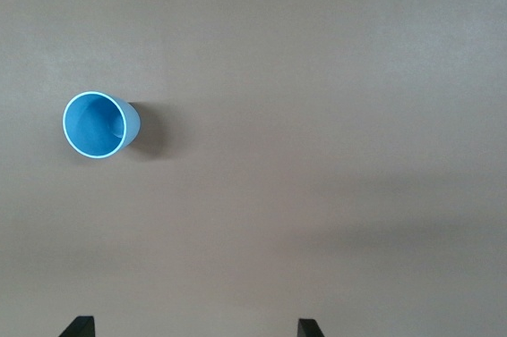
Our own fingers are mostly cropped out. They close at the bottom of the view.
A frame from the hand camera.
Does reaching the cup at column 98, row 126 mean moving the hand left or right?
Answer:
left
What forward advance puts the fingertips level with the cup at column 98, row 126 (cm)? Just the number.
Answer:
35.1
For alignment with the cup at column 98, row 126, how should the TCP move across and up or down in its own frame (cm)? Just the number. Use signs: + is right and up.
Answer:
-16.5, 12.6
